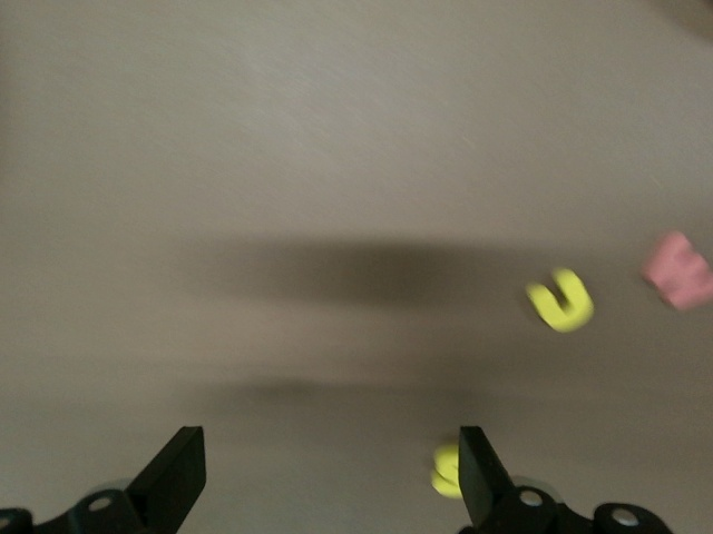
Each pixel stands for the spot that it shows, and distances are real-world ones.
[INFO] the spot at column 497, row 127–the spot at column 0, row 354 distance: 0.27 m.
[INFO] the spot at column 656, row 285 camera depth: 0.20 m.
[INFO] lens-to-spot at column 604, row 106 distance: 0.19 m.
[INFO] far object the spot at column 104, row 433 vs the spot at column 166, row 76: The spot at column 104, row 433.
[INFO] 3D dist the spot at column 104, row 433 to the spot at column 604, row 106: 0.29 m.
